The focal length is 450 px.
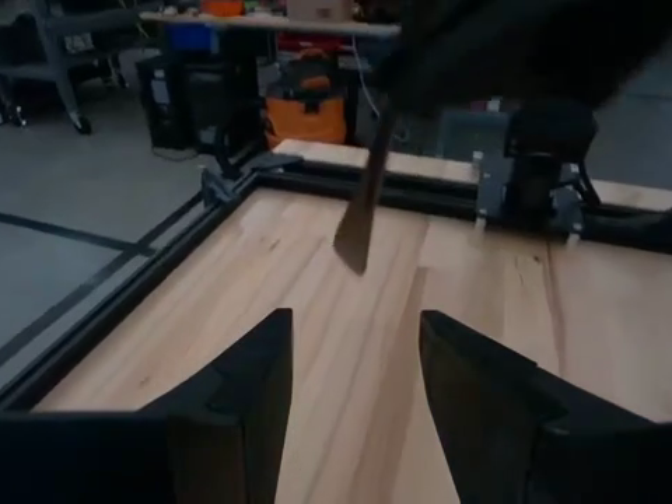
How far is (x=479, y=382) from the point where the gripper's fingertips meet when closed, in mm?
37

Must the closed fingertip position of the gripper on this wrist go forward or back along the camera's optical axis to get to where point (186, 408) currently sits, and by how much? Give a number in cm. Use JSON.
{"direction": "back", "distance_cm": 5.0}

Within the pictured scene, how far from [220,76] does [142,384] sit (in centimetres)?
259.4

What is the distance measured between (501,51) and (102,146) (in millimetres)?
3329

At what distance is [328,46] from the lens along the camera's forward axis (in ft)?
9.985

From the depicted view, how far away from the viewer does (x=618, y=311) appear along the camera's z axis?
1.459 feet

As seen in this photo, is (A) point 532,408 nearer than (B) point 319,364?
Yes

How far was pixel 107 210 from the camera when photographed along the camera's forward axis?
2286 mm

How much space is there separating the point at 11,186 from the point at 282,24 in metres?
1.757

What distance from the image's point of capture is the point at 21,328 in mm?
1579

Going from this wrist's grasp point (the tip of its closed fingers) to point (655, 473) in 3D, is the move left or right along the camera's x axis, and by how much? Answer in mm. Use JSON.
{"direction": "right", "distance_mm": 23}

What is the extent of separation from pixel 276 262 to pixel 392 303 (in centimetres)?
13.9

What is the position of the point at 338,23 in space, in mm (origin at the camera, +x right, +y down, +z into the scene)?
(9, -1241, 2457)

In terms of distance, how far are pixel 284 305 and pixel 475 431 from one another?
37.3cm

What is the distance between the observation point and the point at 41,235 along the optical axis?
2072 mm

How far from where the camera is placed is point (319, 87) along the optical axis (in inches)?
98.36

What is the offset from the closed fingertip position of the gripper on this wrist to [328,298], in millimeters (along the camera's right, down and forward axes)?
(-16, 27, 343)

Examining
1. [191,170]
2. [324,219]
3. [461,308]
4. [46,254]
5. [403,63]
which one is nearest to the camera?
[403,63]

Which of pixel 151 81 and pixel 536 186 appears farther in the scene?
pixel 151 81

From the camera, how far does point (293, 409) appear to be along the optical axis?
0.345 m

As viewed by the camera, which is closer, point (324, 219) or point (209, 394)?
point (209, 394)

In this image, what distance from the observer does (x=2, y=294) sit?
172.8cm

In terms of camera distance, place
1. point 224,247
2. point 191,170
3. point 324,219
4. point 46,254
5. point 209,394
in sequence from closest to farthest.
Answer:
point 209,394
point 224,247
point 324,219
point 46,254
point 191,170

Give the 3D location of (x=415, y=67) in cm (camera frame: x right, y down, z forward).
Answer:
(2.1, -4.8, 11.9)

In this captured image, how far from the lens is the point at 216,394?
0.208 ft

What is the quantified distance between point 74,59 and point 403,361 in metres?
3.720

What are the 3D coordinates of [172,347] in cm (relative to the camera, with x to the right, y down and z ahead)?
(-14.4, 8.4, 39.5)
